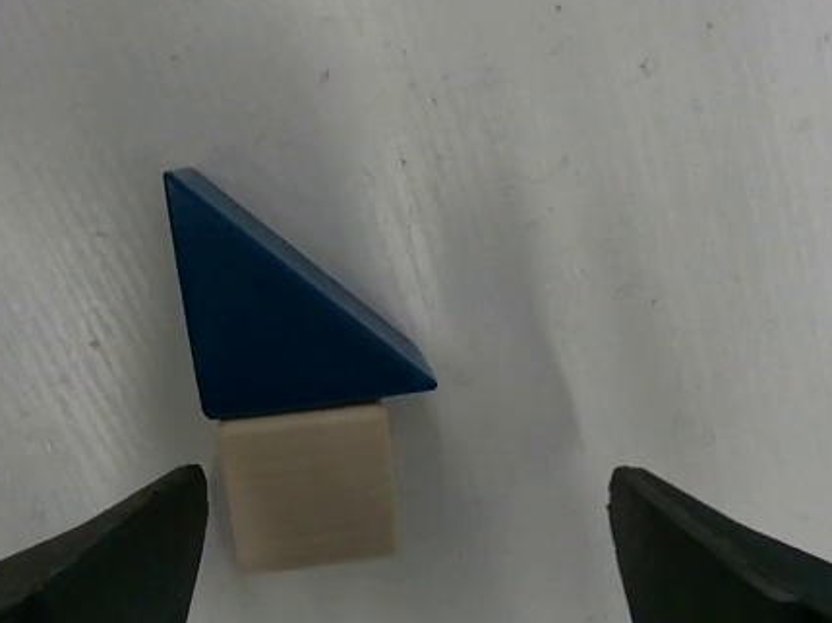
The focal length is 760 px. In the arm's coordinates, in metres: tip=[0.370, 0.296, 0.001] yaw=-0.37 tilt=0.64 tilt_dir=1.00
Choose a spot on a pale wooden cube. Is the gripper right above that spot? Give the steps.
Pale wooden cube: at (306, 484)
Where the gripper would land: (410, 455)
Offset right in the image ≈ -0.022 m
Offset up in the image ≈ 0.003 m
Image right, in the arm's axes = (cos(yaw), sin(yaw)) = (cos(-0.37), sin(-0.37)) = (0.932, -0.362)
Image up, in the arm's axes = (-sin(yaw), cos(yaw)) = (0.362, 0.932)
Move = offset right * image right + offset up * image up = -0.022 * (0.932, -0.362) + 0.003 * (0.362, 0.932) = (-0.019, 0.011) m
New position = tip + move = (0.370, 0.296) + (-0.019, 0.011) = (0.351, 0.307) m
Distance to move = sqrt((-0.019)^2 + 0.011^2) = 0.022 m
Lined up (within 0.02 m)? 0.022 >= 0.02, so no
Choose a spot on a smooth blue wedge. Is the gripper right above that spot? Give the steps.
Smooth blue wedge: at (281, 312)
Where the gripper would land: (410, 455)
Offset right in the image ≈ -0.025 m
Offset up in the image ≈ 0.033 m
Image right, in the arm's axes = (cos(yaw), sin(yaw)) = (cos(-0.37), sin(-0.37)) = (0.932, -0.362)
Image up, in the arm's axes = (-sin(yaw), cos(yaw)) = (0.362, 0.932)
Move = offset right * image right + offset up * image up = -0.025 * (0.932, -0.362) + 0.033 * (0.362, 0.932) = (-0.011, 0.040) m
New position = tip + move = (0.370, 0.296) + (-0.011, 0.040) = (0.359, 0.336) m
Distance to move = sqrt((-0.011)^2 + 0.040^2) = 0.041 m
Lined up (within 0.02 m)? 0.041 >= 0.02, so no
